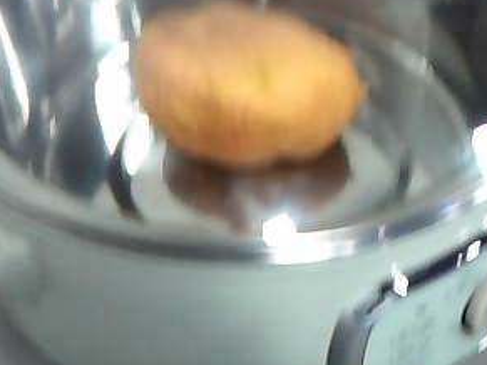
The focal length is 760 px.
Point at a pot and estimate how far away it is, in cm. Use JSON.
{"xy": [189, 287], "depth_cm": 21.2}
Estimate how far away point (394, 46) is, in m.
0.353
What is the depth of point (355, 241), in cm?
20.7
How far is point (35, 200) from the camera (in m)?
0.209
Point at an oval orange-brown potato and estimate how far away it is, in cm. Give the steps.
Position in the image: (248, 87)
Endpoints: (138, 63), (353, 111)
Size in the image = √((353 - 138)² + (111 - 63)²) = 220 px
Actual size ≈ 9.0 cm
Distance = focal length × actual size / size in the image = 760 × 9.0 / 220 = 31.1 cm
